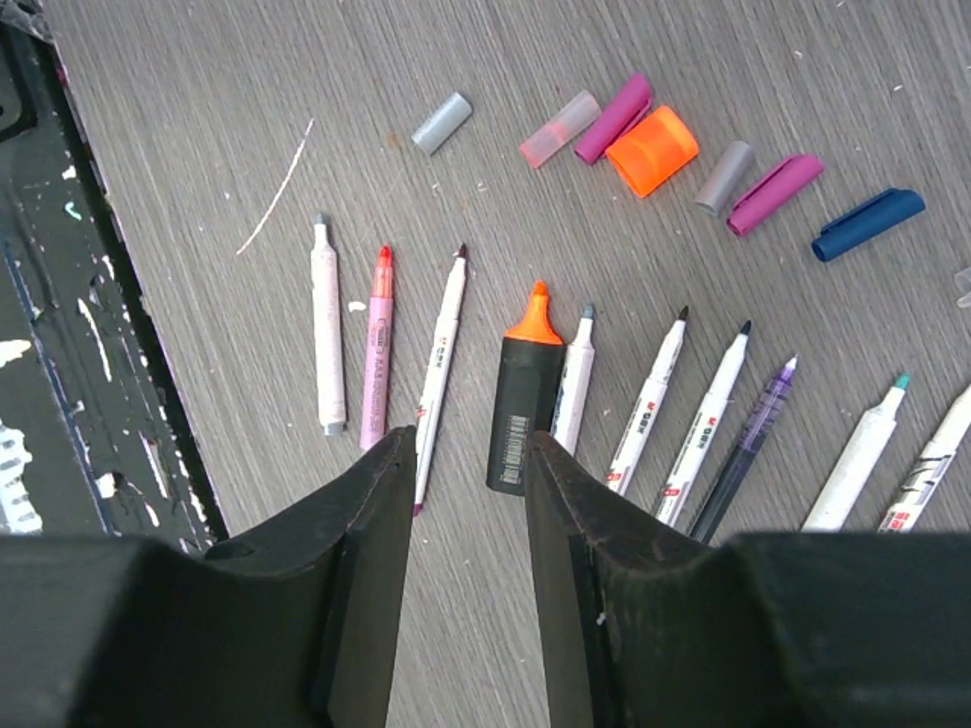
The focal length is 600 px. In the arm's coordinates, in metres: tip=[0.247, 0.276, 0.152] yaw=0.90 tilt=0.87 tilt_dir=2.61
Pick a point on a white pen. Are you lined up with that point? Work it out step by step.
White pen: pixel (656, 385)
Spot straight below the gripper: (518, 404)
Error right in the picture ~ 0.061 m
Error up in the picture ~ 0.008 m
Picture right, in the arm's axes = (cos(yaw), sin(yaw)) = (cos(0.90), sin(0.90)) = (0.622, 0.783)
Picture up, in the arm's axes = (-sin(yaw), cos(yaw)) = (-0.783, 0.622)
Move = error right * picture right + error up * picture up = 0.061 * (0.622, 0.783) + 0.008 * (-0.783, 0.622) = (0.032, 0.053) m
New position = tip + move = (0.247, 0.276) + (0.032, 0.053) = (0.279, 0.329) m
Distance to move = sqrt(0.032**2 + 0.053**2) = 0.062 m
Lined up (within 0.02 m)? 0.062 >= 0.02, so no
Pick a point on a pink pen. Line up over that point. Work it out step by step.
Pink pen: pixel (383, 291)
Spot straight below the gripper: (518, 404)
Error right in the picture ~ -0.066 m
Error up in the picture ~ 0.053 m
Picture right, in the arm's axes = (cos(yaw), sin(yaw)) = (cos(0.90), sin(0.90)) = (0.622, 0.783)
Picture up, in the arm's axes = (-sin(yaw), cos(yaw)) = (-0.783, 0.622)
Move = error right * picture right + error up * picture up = -0.066 * (0.622, 0.783) + 0.053 * (-0.783, 0.622) = (-0.083, -0.019) m
New position = tip + move = (0.247, 0.276) + (-0.083, -0.019) = (0.164, 0.257) m
Distance to move = sqrt((-0.083)**2 + (-0.019)**2) = 0.085 m
Already lined up (within 0.02 m)? 0.085 >= 0.02, so no
